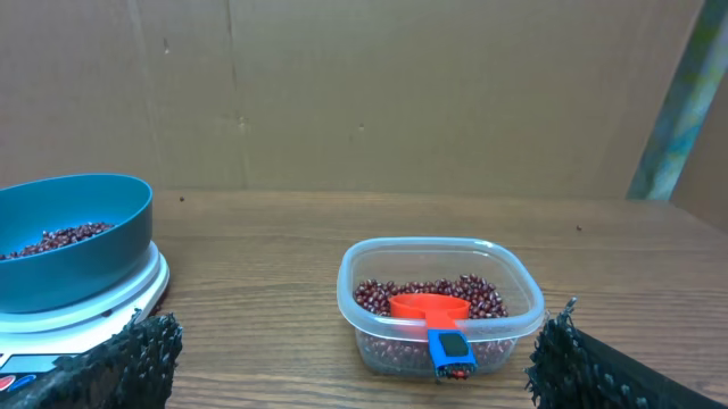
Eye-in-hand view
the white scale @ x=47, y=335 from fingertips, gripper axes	Left: 25 centimetres; down: 15 centimetres; forward: 15 centimetres
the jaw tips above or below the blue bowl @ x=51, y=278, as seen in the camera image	Below
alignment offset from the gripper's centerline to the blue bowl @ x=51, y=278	Left: 24 centimetres; down: 10 centimetres
